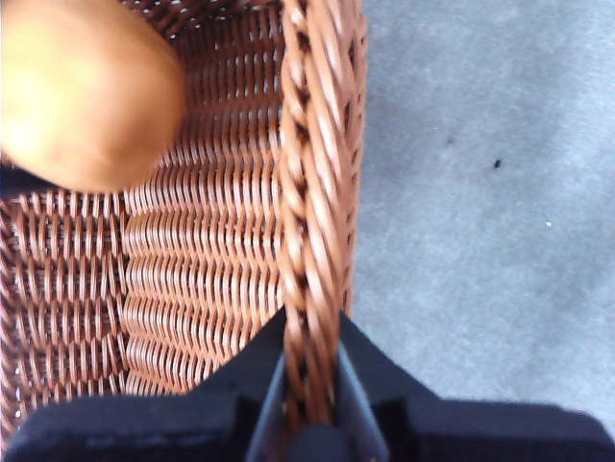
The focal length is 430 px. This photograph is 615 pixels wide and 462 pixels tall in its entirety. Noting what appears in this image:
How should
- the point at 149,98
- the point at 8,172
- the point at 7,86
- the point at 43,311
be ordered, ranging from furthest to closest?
the point at 43,311
the point at 8,172
the point at 149,98
the point at 7,86

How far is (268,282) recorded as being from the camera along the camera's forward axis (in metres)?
0.168

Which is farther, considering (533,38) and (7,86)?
(533,38)

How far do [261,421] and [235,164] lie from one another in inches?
4.96

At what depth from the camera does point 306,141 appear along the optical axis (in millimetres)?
97

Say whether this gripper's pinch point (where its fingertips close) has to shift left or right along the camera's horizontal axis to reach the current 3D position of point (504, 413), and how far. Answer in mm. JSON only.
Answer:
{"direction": "right", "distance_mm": 25}

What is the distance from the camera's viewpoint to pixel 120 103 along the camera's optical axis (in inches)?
5.91

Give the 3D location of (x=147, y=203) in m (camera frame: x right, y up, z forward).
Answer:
(-0.085, 0.013, 0.221)

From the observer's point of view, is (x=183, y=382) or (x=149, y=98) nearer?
(x=149, y=98)

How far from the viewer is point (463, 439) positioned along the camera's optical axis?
0.053 meters

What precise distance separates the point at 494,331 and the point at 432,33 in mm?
148

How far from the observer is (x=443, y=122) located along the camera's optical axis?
0.699 feet

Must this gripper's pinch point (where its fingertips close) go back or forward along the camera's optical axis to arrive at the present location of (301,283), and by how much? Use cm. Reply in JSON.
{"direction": "back", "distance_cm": 3.8}

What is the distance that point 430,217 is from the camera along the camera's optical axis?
0.213 meters

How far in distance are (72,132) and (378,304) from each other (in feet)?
0.502

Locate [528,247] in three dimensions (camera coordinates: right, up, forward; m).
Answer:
(0.096, -0.008, 0.195)

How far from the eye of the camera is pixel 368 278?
0.733ft

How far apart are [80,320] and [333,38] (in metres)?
0.192

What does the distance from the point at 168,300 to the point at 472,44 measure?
18.9 centimetres

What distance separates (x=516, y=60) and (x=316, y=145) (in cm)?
15.4

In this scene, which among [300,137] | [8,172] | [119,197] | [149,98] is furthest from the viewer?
[119,197]

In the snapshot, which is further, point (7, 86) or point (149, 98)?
point (149, 98)

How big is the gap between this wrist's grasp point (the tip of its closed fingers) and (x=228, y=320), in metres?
0.056

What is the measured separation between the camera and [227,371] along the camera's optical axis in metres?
0.088

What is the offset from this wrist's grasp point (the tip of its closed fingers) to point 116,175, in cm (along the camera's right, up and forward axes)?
(-7.2, 4.6, 2.5)

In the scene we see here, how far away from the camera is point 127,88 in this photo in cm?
15.1

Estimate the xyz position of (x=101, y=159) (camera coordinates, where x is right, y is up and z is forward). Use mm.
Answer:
(-75, 25, 152)
